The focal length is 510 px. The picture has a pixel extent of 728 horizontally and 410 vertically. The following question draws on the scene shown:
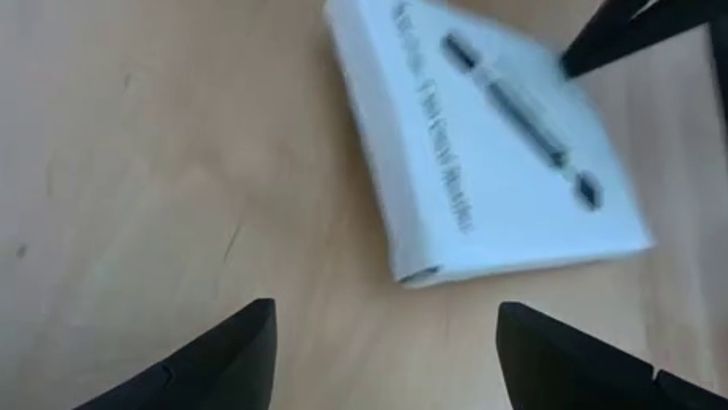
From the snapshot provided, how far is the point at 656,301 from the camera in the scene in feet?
0.734

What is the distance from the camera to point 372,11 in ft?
0.511

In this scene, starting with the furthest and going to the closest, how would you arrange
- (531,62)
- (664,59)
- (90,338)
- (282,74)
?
(664,59), (531,62), (282,74), (90,338)

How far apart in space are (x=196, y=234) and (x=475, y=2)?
6.62 inches

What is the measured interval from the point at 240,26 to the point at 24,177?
0.247 ft

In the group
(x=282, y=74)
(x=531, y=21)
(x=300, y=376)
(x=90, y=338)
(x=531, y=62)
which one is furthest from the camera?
(x=531, y=21)

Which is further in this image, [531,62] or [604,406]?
[531,62]

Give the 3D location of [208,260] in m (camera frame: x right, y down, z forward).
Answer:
(-0.037, 0.013, 0.118)

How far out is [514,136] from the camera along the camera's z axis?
17.7 cm

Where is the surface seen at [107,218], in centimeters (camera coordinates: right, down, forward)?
(-5.7, 0.3, 10.8)

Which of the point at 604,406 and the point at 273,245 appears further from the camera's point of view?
the point at 273,245

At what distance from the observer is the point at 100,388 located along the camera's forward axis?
95 mm

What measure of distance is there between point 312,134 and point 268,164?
0.019 m

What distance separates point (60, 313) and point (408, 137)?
0.097 m

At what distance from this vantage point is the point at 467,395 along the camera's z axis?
0.147 m

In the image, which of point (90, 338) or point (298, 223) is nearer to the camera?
point (90, 338)

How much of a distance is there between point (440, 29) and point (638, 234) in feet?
0.365

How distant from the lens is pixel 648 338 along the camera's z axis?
21.0 centimetres

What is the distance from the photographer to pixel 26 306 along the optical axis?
0.093 meters

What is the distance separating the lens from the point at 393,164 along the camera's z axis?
0.145 metres

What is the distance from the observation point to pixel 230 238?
123 millimetres

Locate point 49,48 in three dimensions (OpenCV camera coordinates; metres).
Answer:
(-0.073, -0.037, 0.115)

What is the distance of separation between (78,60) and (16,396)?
0.076m
